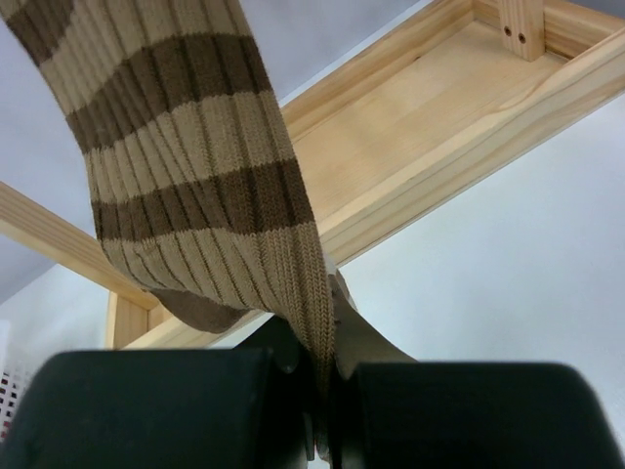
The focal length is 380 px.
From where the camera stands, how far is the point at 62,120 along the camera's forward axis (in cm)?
57.0

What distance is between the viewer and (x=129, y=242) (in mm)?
104

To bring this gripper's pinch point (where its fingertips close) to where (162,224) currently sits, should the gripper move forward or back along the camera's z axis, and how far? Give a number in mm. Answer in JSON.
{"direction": "back", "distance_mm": 56}

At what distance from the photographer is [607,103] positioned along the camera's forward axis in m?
0.33

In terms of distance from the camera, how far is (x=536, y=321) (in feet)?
0.86

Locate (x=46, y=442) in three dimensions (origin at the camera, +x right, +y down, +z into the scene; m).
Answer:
(-0.022, 0.016, 0.030)

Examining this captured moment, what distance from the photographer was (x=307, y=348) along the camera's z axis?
0.08m

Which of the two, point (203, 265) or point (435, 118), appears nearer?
point (203, 265)

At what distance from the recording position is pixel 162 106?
0.08 meters

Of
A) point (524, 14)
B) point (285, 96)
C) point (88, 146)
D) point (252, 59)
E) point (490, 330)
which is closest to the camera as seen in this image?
point (252, 59)

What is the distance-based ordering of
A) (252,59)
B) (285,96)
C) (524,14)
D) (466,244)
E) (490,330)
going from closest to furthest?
(252,59) → (490,330) → (466,244) → (524,14) → (285,96)

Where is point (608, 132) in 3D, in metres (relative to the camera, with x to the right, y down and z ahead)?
(0.243, -0.086, 0.315)

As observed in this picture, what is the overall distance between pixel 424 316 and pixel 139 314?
0.34m

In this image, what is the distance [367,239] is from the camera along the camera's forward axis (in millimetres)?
360

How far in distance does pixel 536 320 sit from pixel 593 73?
20.7 centimetres

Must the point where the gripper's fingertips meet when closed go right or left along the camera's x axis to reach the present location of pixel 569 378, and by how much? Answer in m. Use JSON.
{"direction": "right", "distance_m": 0.021}

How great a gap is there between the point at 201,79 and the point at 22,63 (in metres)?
0.61

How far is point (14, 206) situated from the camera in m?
0.36

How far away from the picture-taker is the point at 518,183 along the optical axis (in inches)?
12.97

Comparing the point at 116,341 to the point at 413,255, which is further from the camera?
the point at 116,341

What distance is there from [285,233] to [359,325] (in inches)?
1.32

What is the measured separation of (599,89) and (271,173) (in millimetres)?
362

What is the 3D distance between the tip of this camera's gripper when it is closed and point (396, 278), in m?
0.20

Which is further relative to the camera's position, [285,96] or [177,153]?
[285,96]

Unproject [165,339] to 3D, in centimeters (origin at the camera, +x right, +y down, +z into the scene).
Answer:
(-15.0, 10.3, 37.4)

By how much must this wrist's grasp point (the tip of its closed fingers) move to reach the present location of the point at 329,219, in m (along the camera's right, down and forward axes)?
(0.010, -0.033, 0.194)

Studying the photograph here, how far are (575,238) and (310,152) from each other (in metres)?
0.31
